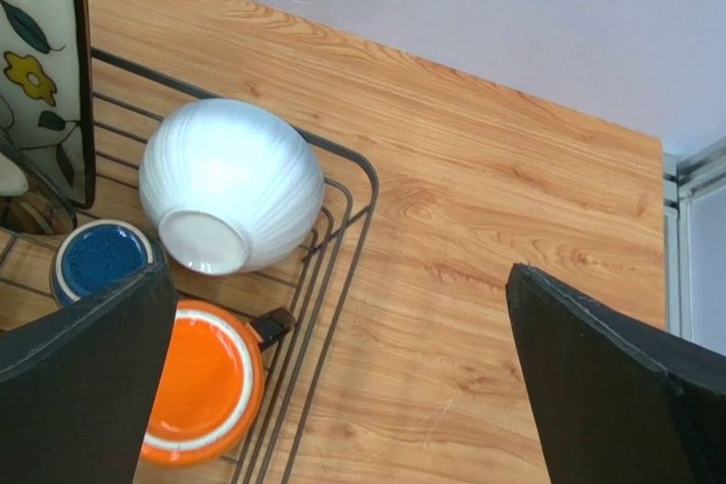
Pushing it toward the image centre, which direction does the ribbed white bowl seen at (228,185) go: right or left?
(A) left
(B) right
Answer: (B)
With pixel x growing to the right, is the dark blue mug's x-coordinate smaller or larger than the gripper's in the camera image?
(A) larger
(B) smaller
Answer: (B)
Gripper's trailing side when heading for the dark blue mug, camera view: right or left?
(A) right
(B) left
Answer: (A)
